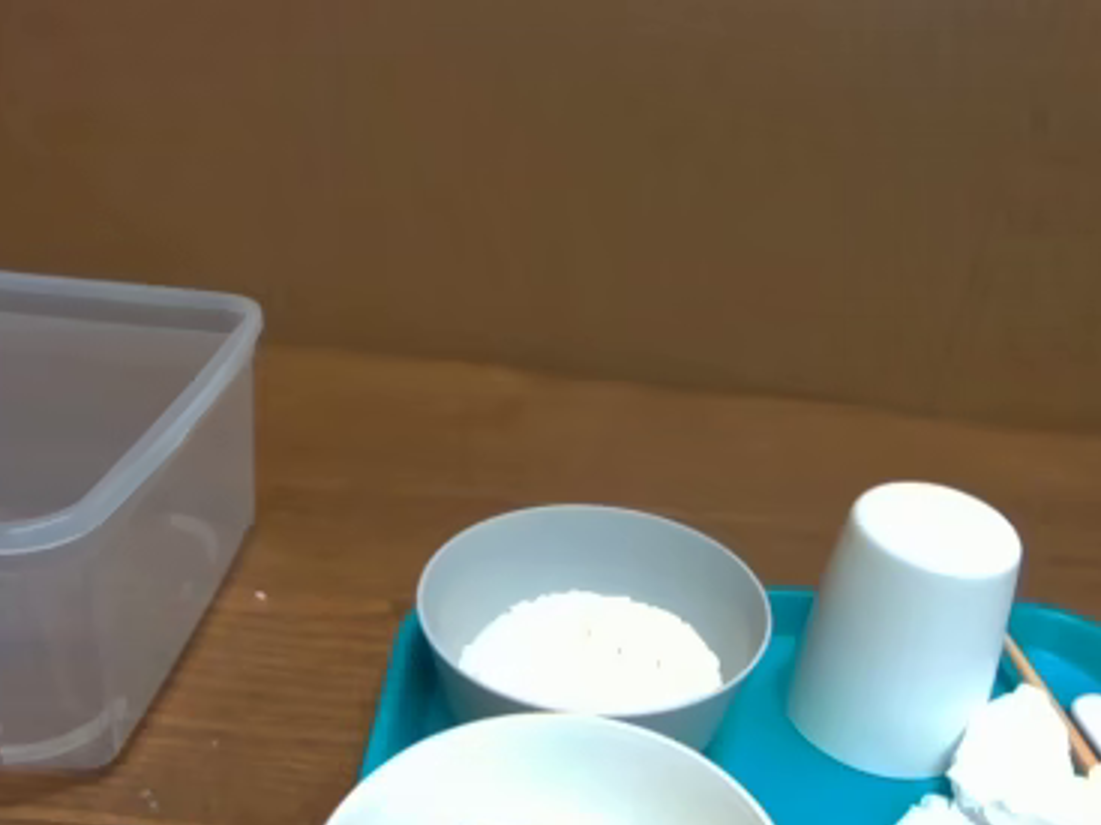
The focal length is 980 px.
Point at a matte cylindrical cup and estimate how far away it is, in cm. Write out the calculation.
Position in the image: (889, 691)
Endpoints: (861, 770), (954, 491)
Size in the image = √((954 − 861)² + (770 − 491)²) = 294 px
Physical size ≈ 10.1 cm
Distance from the camera = focal length × physical size ÷ size in the image = 980 × 10.1 ÷ 294 = 33.7 cm
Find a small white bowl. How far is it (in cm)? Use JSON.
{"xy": [583, 778], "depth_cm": 28.2}
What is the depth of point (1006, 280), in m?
0.573
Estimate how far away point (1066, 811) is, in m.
0.272
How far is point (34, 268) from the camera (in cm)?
59.0
